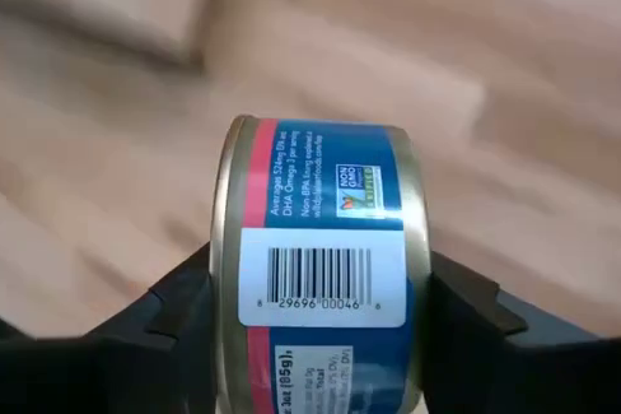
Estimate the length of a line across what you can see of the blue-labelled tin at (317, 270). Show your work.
Real size: about 4.4 cm
Edge pixels: (209, 263), (427, 278)
Size in pixels = sqrt((427 - 209)^2 + (278 - 263)^2) = 219 px
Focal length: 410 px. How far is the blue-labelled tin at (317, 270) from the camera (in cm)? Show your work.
Distance from the camera = focal length * real size / size in pixels = 410 * 4.4 / 219 = 8.2 cm
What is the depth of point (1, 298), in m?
0.359
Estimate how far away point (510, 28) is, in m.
0.236
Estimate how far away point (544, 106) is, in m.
0.234
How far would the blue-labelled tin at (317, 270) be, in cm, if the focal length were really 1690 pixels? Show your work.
Distance from the camera = focal length * real size / size in pixels = 1690 * 4.4 / 219 = 34.0 cm
